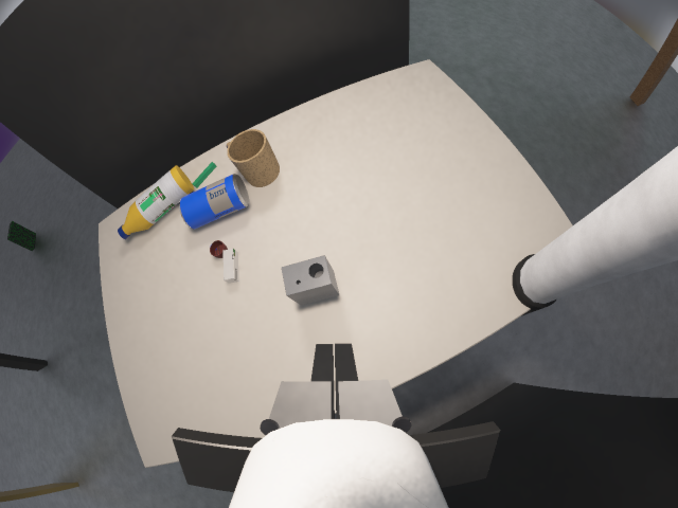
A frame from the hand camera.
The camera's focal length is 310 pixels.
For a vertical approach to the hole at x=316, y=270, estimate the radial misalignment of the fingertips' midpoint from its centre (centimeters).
13.2
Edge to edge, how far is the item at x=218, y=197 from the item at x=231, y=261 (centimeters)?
6.6
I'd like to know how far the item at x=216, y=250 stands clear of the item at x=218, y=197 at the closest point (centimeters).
4.1
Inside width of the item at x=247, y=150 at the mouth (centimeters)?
6.7
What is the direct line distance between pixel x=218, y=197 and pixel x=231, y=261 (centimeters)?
11.6
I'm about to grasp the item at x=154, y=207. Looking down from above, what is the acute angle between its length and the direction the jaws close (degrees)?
35
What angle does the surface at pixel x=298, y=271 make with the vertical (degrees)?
90
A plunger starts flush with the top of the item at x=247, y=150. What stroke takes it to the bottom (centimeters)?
8.3
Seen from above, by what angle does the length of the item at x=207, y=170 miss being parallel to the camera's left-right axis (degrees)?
52
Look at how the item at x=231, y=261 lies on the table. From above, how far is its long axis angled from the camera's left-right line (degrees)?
81
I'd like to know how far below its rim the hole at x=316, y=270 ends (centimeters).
3.8
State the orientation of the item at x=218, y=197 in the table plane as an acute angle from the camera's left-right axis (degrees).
18
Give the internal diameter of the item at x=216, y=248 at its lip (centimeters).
2.8
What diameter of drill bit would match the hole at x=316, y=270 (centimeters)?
2.1
